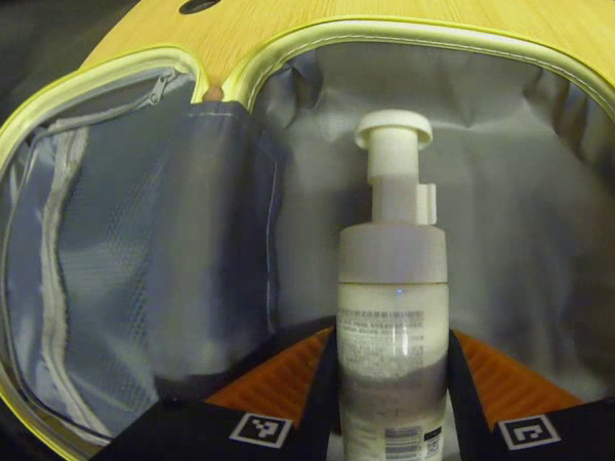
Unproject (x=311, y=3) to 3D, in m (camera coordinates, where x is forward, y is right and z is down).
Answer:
(0.262, -0.015, -0.263)

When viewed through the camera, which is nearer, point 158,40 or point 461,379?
point 461,379

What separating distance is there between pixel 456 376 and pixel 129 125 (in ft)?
0.730

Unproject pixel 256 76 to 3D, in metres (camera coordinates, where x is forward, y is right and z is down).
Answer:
(0.138, -0.028, -0.081)

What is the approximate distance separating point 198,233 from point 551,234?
0.595ft

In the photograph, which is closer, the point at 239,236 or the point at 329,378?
the point at 329,378

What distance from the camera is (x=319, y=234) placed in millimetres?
167

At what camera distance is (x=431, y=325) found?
0.102 meters

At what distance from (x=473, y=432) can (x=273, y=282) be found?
0.116 metres

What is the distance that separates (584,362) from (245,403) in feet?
0.584

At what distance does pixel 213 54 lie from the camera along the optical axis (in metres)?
0.253

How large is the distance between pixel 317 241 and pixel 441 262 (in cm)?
7.3

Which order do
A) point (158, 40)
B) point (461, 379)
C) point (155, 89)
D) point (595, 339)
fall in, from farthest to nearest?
point (158, 40)
point (155, 89)
point (595, 339)
point (461, 379)

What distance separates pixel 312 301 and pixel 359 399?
0.203 ft

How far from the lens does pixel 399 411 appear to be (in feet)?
0.327

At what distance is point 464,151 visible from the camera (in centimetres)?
17.1

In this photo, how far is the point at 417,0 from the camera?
0.259 meters

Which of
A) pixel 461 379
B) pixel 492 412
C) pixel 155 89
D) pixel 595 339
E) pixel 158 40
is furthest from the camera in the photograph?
pixel 158 40

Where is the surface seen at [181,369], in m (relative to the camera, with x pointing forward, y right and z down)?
(0.103, -0.049, 0.057)

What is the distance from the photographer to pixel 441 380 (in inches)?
4.05

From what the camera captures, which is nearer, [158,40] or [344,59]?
[344,59]

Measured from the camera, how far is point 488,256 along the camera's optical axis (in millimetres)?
154

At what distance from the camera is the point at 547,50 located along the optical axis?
11.6 centimetres
